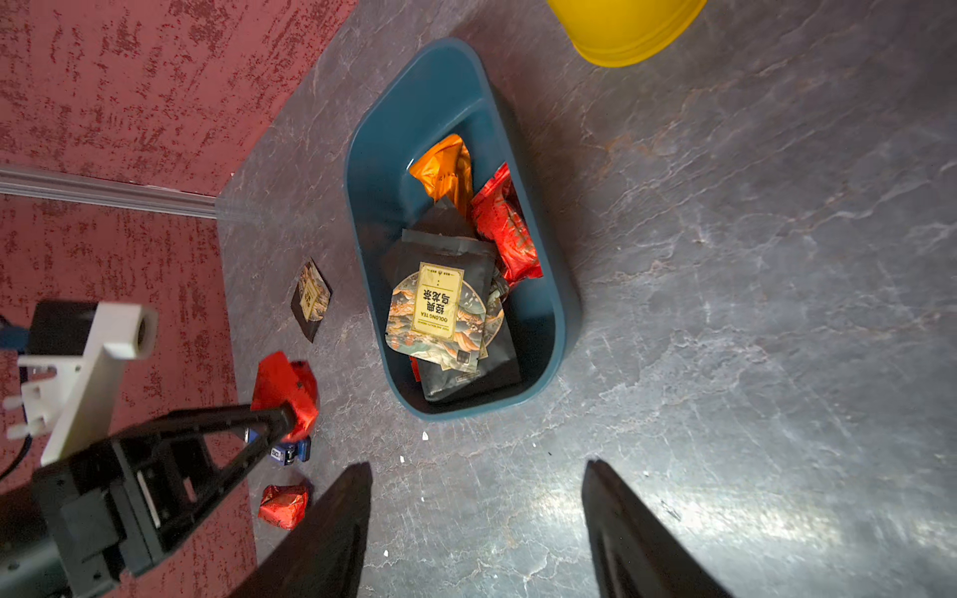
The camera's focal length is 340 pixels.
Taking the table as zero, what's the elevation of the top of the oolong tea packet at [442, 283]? 6.8cm
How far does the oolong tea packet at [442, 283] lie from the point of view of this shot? 25.1cm
